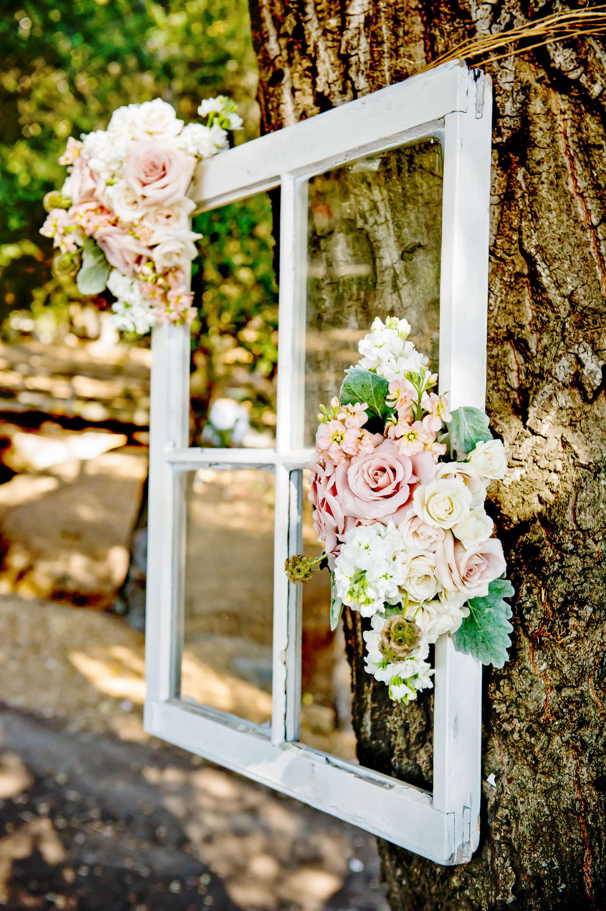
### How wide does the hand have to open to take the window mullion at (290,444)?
0.9 inches

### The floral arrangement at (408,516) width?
7.6 inches

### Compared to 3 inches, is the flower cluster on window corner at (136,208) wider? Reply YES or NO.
YES

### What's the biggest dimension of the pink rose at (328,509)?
3.6 inches

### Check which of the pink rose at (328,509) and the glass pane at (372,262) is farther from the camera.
the glass pane

